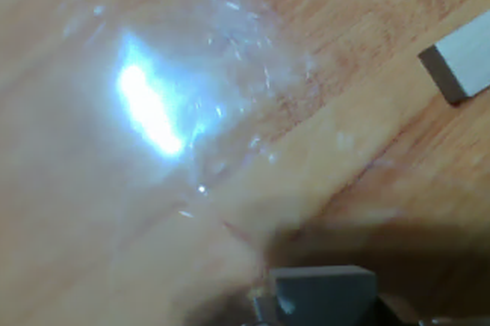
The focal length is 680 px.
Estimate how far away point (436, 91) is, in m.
0.339
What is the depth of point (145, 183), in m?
0.342
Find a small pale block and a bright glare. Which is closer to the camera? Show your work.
Small pale block: at (477, 55), depth ≈ 30.9 cm
Bright glare: at (144, 100), depth ≈ 34.1 cm
Comparison: 30.9 < 34.1
Closer: small pale block
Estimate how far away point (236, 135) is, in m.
0.341
